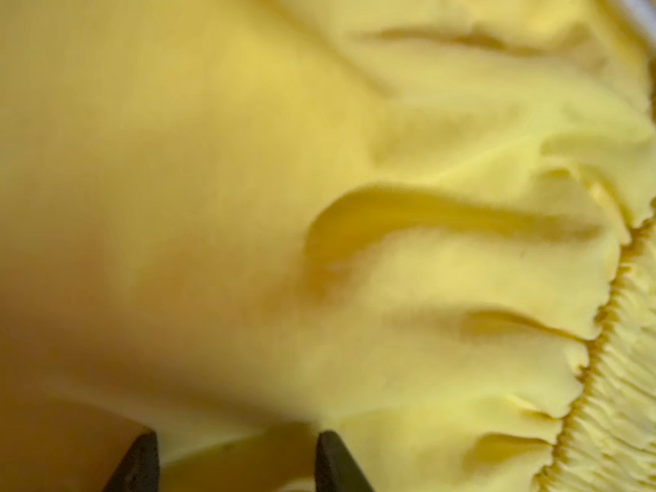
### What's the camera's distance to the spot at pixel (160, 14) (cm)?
Approx. 7.7 cm

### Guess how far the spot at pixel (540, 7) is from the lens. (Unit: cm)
Approx. 10.9 cm

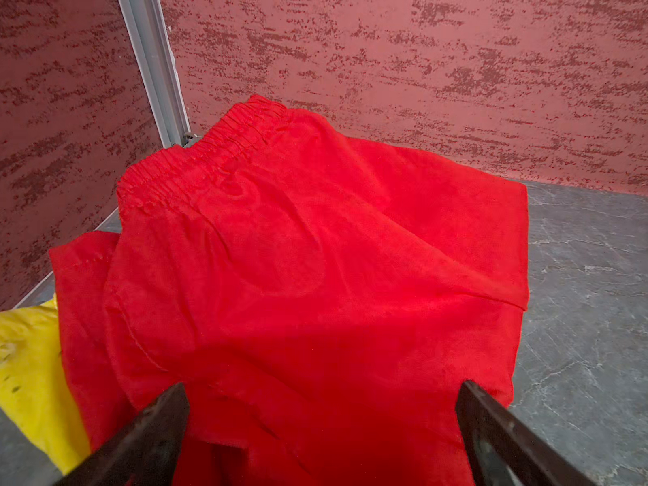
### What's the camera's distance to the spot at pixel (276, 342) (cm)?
Approx. 16.7 cm

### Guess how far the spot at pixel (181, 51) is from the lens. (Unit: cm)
Approx. 38.2 cm

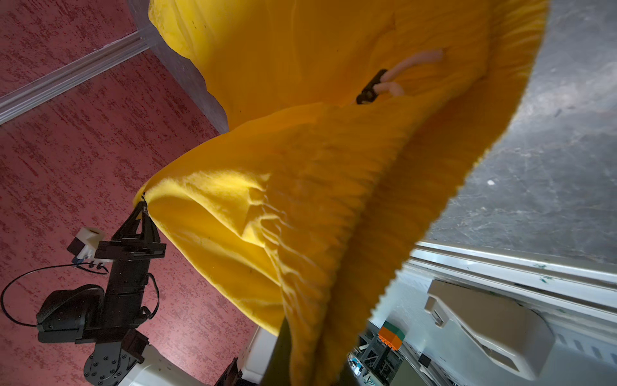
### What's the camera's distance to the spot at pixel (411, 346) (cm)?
Approx. 71.1 cm

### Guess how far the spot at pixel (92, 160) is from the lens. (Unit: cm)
Approx. 63.9 cm

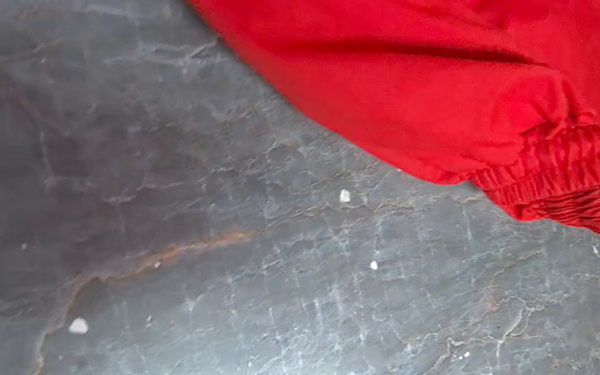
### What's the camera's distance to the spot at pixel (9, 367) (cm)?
Approx. 16.3 cm

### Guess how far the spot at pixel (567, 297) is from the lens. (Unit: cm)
Approx. 31.0 cm

